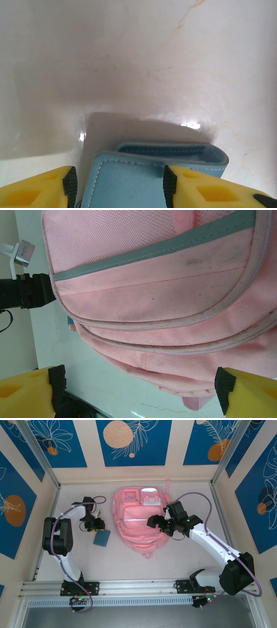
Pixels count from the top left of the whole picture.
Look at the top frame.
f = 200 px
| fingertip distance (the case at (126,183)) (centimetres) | 0.5 |
